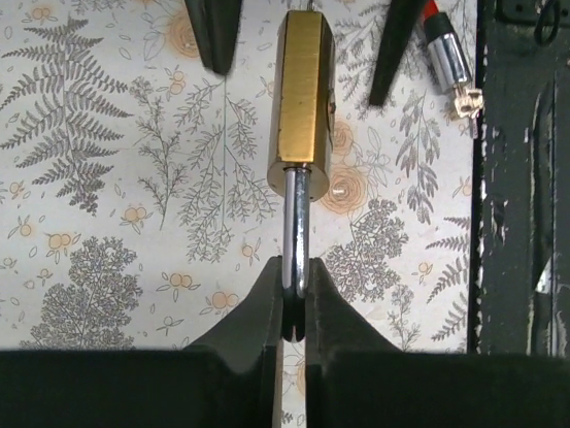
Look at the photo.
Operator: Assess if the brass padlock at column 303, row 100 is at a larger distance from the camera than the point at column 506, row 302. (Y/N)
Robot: N
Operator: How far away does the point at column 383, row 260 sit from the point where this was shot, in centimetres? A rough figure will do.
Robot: About 35 centimetres from the camera.
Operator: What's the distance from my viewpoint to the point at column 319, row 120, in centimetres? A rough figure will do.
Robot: Somewhere near 11 centimetres.
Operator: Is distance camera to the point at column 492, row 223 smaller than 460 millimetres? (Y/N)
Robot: Y
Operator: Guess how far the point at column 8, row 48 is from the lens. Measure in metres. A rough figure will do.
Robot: 0.35 metres from the camera.
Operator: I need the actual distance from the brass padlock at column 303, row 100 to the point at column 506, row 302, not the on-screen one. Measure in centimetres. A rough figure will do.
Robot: Roughly 32 centimetres in a straight line.
